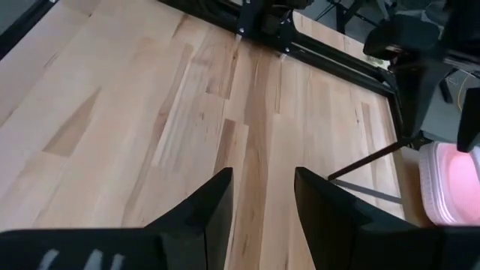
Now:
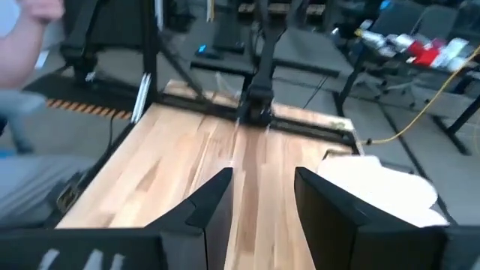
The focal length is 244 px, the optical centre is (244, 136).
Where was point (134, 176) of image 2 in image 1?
[45, 117]
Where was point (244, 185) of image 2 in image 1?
[245, 149]
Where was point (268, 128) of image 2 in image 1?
[285, 53]
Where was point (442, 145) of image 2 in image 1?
hidden
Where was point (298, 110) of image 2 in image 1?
[325, 28]
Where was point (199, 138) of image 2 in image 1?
[176, 53]
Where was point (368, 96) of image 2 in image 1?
[373, 18]
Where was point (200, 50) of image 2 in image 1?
out of view
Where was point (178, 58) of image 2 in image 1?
out of view
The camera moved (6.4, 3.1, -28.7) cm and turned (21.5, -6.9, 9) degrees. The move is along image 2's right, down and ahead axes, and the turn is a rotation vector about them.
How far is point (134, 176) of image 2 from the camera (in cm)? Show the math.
In image 1: (45, 117)
Lens distortion: small
Corrected for the turn = (45, 117) rotated by (-21.5, 6.9, -9) degrees = (86, 237)
Disparity in y = 237 - 176 = 61 px
Pixels from centre = 237 - 136 = 101 px
Depth = (focal length · move down - pixels from centre · move ahead) / disparity = (244 · 3.1 - 101 · (-28.7)) / 61 = (756.4 - (-2898.7)) / 61 = 3655.1 / 61 = 59.9 cm
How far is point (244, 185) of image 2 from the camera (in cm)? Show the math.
In image 1: (245, 149)
Lens distortion: small
Corrected for the turn = (245, 149) rotated by (-21.5, 6.9, -9) degrees = (286, 245)
Disparity in y = 245 - 185 = 60 px
Pixels from centre = 245 - 136 = 109 px
Depth = (focal length · move down - pixels from centre · move ahead) / disparity = (244 · 3.1 - 109 · (-28.7)) / 60 = (756.4 - (-3128.3)) / 60 = 3884.7 / 60 = 64.7 cm
